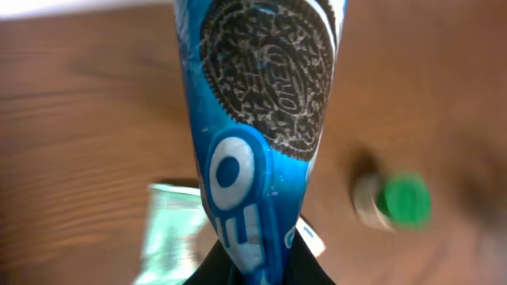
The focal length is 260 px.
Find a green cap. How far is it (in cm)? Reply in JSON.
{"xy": [404, 199], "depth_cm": 31.8}
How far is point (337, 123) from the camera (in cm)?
41.9
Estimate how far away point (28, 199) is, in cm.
32.2
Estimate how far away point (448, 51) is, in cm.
49.6
